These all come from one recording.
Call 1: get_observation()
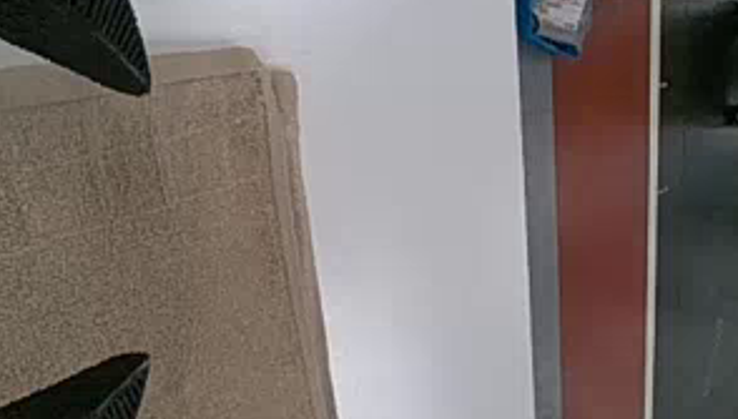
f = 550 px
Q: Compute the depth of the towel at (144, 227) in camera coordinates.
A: about 24.5cm
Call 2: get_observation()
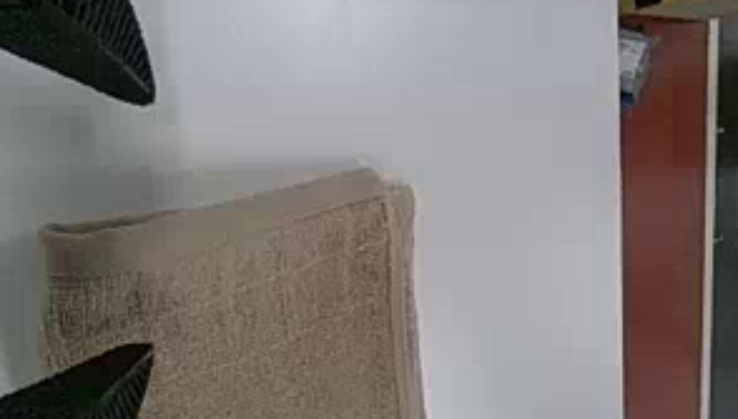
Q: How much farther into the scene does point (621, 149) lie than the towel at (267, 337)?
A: about 186.1cm
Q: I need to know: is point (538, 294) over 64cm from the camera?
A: nope
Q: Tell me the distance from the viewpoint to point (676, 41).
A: about 228.7cm
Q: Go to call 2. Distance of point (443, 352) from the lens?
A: about 31.6cm
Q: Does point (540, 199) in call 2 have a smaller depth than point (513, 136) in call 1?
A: yep
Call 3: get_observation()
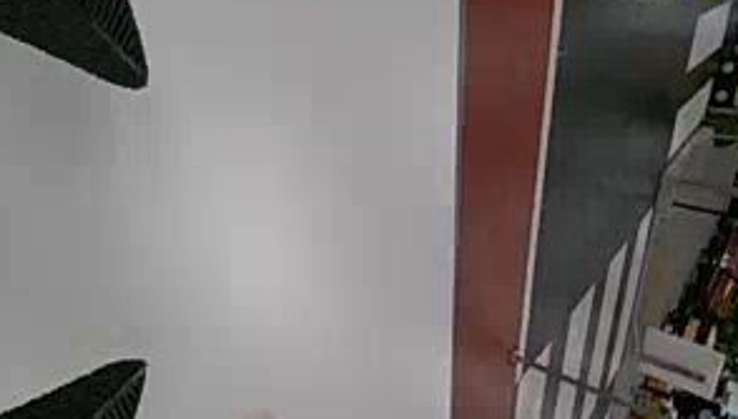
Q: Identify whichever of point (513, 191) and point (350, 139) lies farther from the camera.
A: point (513, 191)
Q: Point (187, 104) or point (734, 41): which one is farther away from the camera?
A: point (734, 41)
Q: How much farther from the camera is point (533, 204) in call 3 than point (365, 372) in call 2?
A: 287.6cm
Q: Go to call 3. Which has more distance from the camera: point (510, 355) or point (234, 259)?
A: point (510, 355)
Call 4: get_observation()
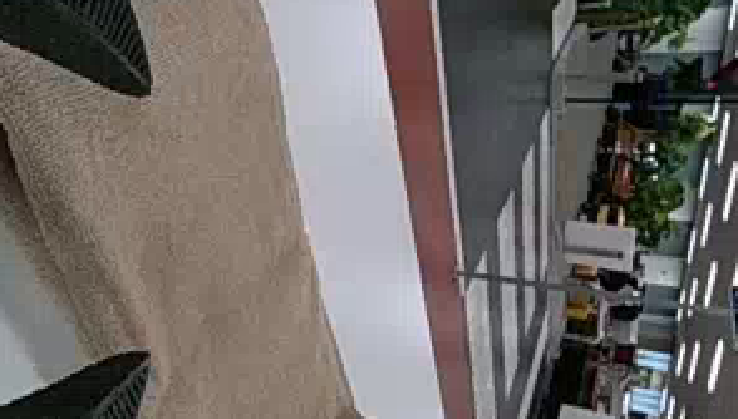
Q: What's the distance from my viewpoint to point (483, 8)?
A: about 380.4cm
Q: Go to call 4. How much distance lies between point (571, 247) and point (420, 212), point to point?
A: about 504.5cm
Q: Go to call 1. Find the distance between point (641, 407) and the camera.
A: about 292.2cm
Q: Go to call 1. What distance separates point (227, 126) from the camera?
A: about 26.6cm
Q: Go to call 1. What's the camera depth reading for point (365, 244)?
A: about 34.6cm
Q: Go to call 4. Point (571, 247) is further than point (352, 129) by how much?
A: about 694.3cm
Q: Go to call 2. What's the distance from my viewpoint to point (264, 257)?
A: about 23.5cm
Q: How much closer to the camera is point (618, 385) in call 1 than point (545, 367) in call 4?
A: 480.9cm
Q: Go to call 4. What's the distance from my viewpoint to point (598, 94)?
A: about 694.2cm
